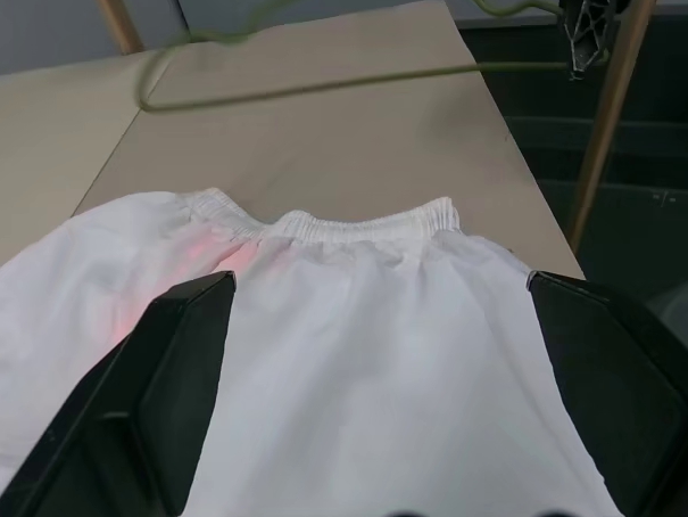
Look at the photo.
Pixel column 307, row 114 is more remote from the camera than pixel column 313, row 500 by twenty-five centimetres.
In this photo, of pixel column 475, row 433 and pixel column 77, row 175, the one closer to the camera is pixel column 475, row 433.
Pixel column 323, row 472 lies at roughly nineteen centimetres from the camera.
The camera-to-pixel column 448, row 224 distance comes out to twenty-eight centimetres.
